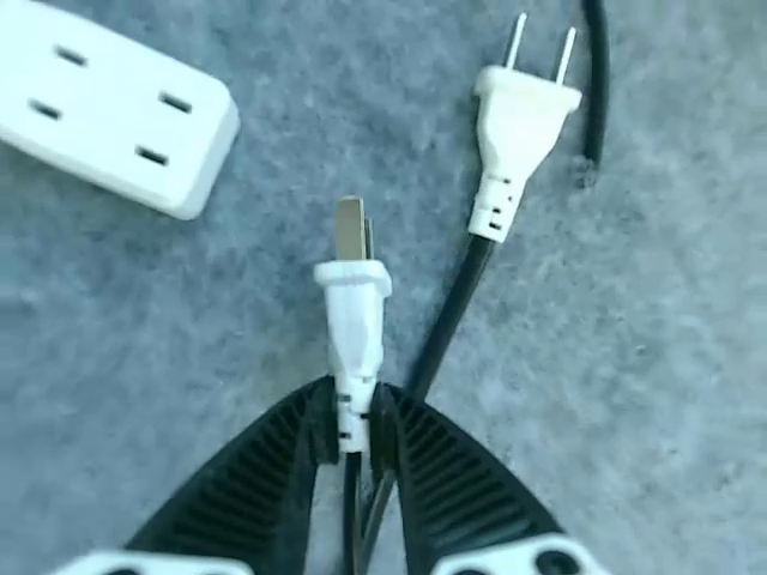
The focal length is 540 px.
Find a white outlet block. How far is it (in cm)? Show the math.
Pixel: (114, 114)
Endpoints: (71, 173), (131, 40)
Span in pixels = √((131 − 71)² + (173 − 40)²) = 146 px
True span ≈ 3.0 cm
Depth = focal length × true span / span in pixels = 540 × 3.0 / 146 = 11.1 cm
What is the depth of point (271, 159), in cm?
13.1
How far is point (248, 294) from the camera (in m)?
0.13
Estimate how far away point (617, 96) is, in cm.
14.0
